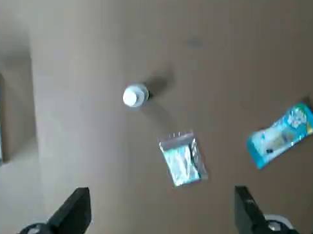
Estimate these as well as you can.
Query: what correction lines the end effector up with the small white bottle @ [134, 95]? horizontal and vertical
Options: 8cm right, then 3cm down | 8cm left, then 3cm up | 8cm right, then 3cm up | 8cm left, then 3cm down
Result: 8cm left, then 3cm up
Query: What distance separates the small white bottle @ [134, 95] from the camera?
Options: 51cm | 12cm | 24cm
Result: 51cm
